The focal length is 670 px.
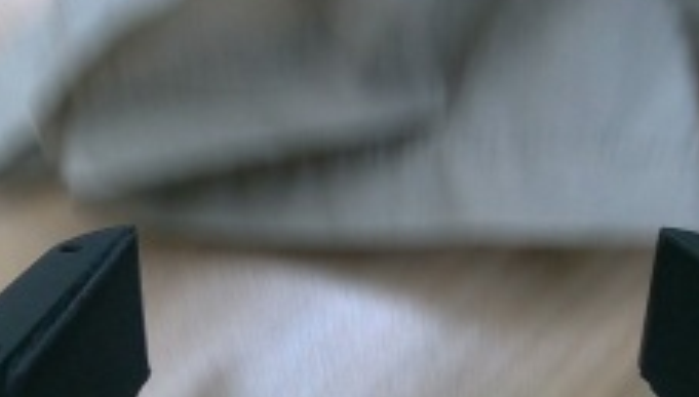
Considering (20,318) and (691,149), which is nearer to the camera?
(20,318)

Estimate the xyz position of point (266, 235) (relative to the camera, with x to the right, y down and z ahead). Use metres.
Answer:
(-0.018, 0.008, 0.140)

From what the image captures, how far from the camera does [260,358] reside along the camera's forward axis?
128 mm

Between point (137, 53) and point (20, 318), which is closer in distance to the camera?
point (20, 318)

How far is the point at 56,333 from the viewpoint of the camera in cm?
7.0

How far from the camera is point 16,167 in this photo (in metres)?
0.151

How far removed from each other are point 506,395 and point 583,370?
0.016 meters

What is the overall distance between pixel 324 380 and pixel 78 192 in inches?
2.63

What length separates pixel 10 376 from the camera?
62 mm

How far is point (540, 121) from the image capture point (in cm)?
12.3

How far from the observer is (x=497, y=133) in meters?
0.125

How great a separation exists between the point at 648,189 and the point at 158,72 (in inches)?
3.65

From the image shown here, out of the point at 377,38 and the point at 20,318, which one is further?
the point at 377,38

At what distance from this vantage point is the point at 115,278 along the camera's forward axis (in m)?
0.086

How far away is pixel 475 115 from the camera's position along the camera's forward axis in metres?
0.127

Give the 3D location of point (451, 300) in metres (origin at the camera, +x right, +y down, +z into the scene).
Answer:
(0.020, 0.020, 0.133)

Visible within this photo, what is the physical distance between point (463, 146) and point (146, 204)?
2.68 inches

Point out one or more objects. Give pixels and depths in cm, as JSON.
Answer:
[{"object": "cloth", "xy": [411, 53], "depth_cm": 12.1}]
